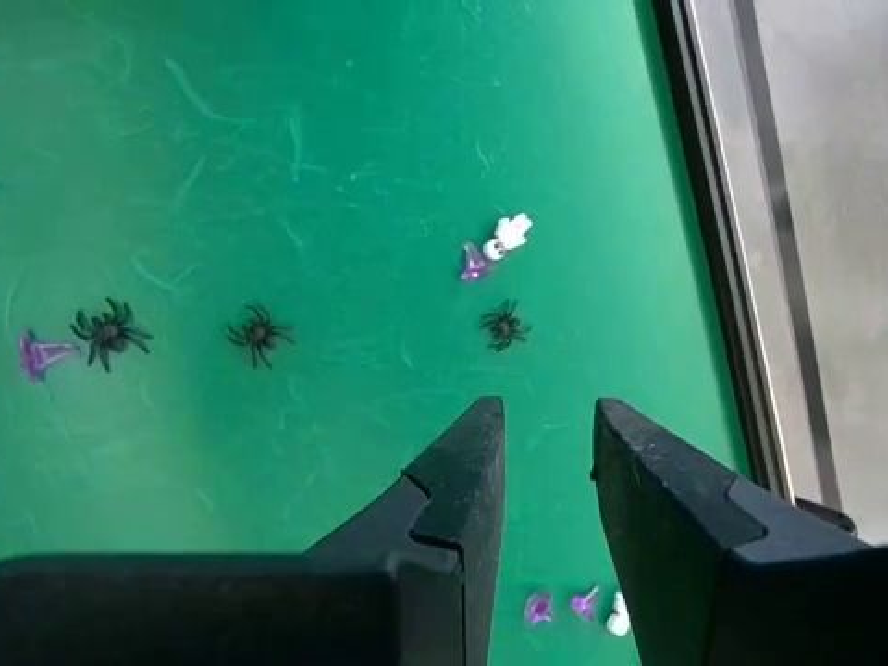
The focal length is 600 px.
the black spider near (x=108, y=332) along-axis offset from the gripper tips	0.175m.
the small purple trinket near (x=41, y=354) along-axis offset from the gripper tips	0.160m.
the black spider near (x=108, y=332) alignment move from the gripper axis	Left 0.204m; down 0.048m.
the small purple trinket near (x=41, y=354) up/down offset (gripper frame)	Down 0.053m.
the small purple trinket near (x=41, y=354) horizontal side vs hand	Left.
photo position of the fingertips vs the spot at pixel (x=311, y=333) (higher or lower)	Lower.
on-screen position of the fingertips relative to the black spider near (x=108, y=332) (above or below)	Below.
